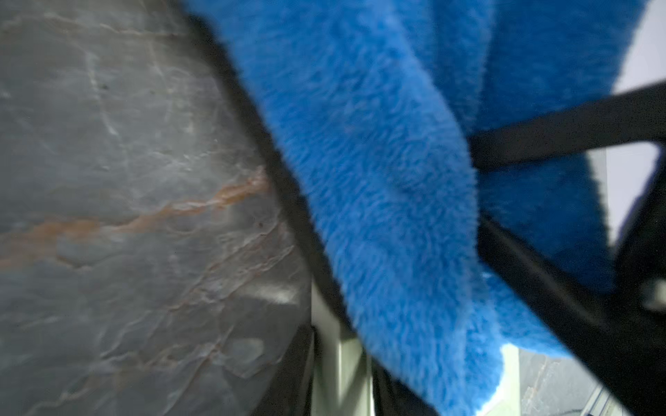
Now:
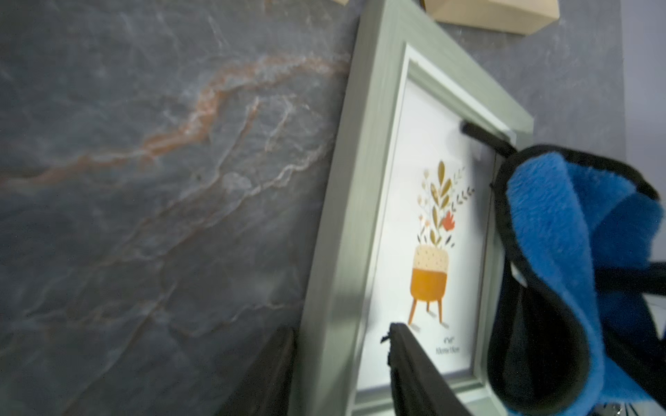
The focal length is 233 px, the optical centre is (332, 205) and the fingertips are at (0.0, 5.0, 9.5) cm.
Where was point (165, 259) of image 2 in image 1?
[225, 302]
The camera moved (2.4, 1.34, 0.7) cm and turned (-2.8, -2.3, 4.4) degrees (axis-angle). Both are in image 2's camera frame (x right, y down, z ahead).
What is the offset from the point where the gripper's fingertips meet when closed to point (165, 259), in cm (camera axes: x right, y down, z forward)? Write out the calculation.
Same point in image 1: (225, 302)
Lens distortion: small
With the camera's turn undone = (225, 302) rotated by (2.8, 2.3, -4.4) degrees = (245, 295)
Shift in x = 245 − 165 = 80 px
Pixels from centre = 245 − 332 = -87 px
Depth = (focal length × move right − pixels from centre × move ahead) ÷ shift = (233 × 2.4 − (-87) × 0.7) ÷ 80 = (559.2 − (-60.9)) ÷ 80 = 620.1 ÷ 80 = 7.8 cm
Right of the camera = (x − centre x) × depth ÷ focal length = (165 − 332) × 7.8 ÷ 233 = -5.6 cm
Down from the camera = (y − centre y) × depth ÷ focal length = (259 − 205) × 7.8 ÷ 233 = 1.8 cm
From the fingertips = (right, down, depth) − fingertips = (-5.6, 1.8, 7.8) − (0.0, 5.0, 9.5) = (-5.6, -3.2, -1.7) cm
Between the fingers? no
